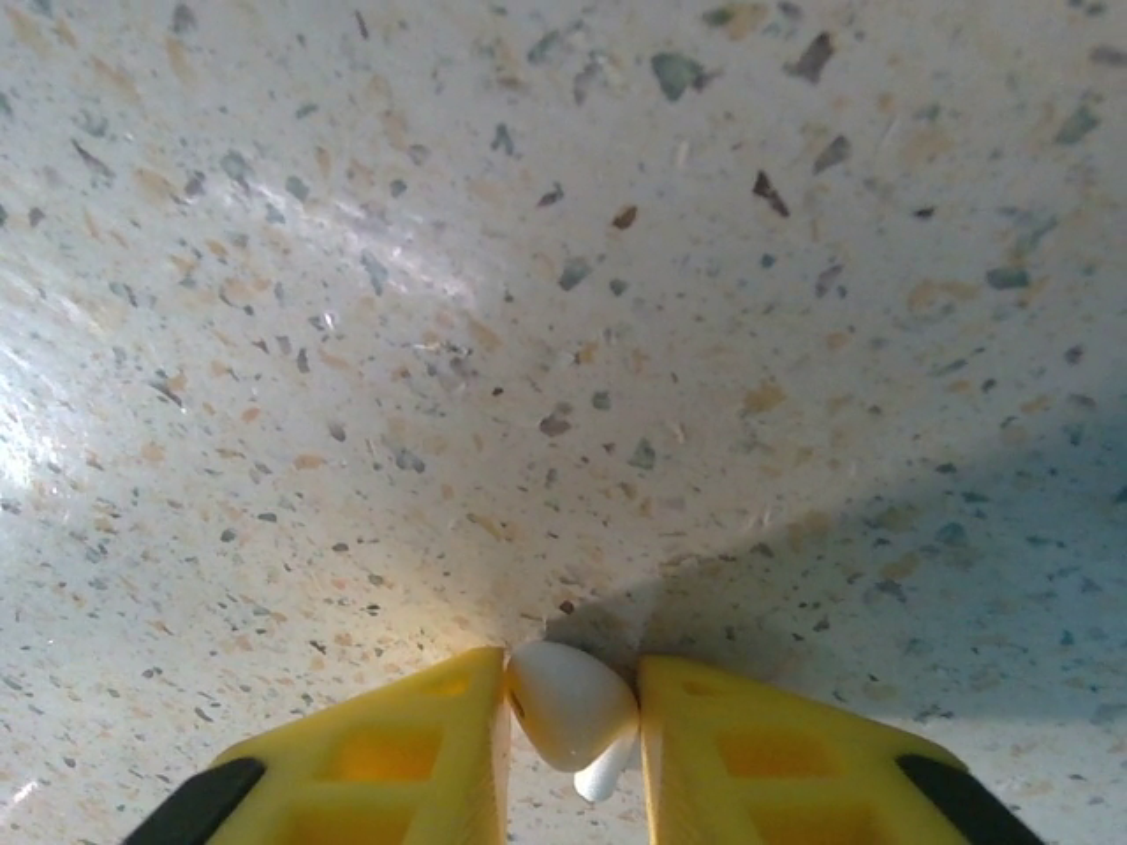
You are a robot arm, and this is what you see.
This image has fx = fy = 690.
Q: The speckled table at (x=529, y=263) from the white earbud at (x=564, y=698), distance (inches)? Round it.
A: 2 in
